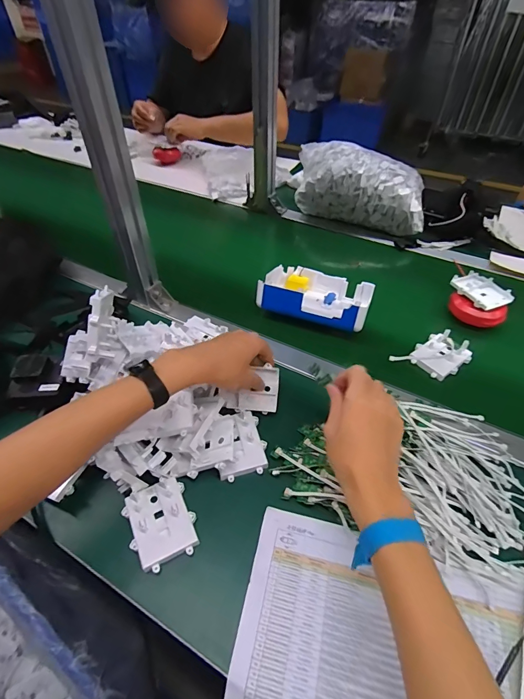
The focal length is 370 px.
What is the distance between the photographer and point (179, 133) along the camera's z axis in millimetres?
1066

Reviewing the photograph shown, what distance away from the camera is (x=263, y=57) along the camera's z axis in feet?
2.299

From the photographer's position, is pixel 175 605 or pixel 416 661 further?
pixel 175 605

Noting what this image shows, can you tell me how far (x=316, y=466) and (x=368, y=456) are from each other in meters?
0.103

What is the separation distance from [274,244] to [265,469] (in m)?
0.695

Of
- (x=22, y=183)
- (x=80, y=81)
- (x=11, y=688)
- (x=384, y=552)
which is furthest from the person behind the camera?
(x=22, y=183)

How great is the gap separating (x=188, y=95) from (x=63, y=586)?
1.508 metres

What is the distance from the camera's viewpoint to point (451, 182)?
951mm

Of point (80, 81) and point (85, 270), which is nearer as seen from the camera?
point (80, 81)

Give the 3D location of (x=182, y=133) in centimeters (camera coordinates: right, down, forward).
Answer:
(-23.1, -62.8, 106.9)

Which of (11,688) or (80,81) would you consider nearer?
(80,81)

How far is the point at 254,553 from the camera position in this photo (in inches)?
15.29

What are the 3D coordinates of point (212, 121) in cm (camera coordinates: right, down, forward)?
(-14.5, -66.8, 107.7)

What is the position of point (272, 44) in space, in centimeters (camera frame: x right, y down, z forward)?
(2.0, -57.2, 68.9)

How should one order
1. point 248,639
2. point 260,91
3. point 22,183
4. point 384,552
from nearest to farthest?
1. point 384,552
2. point 248,639
3. point 260,91
4. point 22,183

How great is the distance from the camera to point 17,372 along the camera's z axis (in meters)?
0.498

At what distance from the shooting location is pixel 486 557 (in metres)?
0.386

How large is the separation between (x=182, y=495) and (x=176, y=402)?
10.9 centimetres

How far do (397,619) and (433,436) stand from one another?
0.767 ft

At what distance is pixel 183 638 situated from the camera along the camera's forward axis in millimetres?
352

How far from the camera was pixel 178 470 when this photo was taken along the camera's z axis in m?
0.446

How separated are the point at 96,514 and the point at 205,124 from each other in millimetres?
1068

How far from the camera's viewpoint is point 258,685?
319 mm
